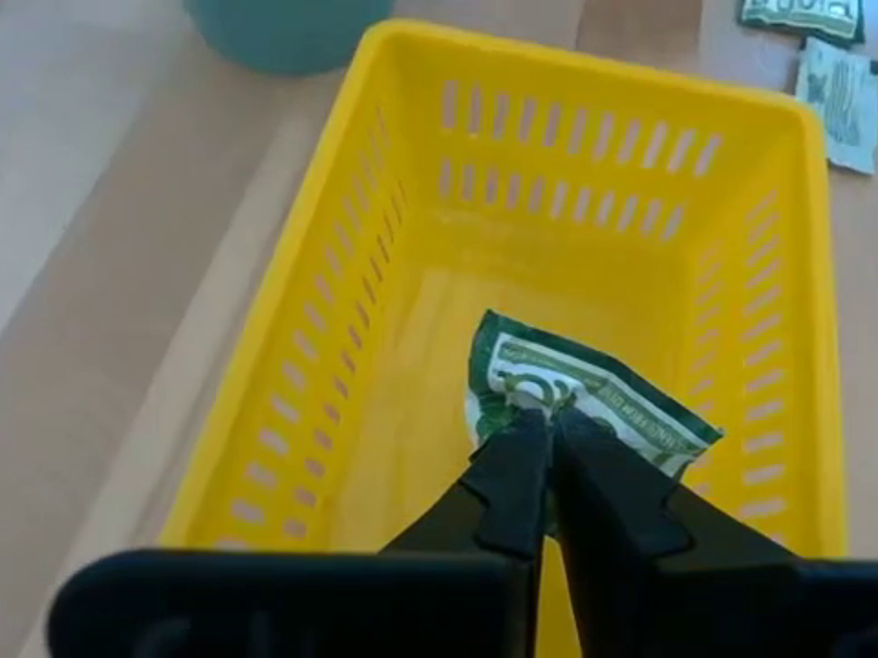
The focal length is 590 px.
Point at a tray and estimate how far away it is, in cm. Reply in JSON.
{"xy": [352, 329], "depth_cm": 14.9}
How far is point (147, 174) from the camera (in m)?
0.19
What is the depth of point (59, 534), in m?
0.14
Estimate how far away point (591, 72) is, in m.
0.14
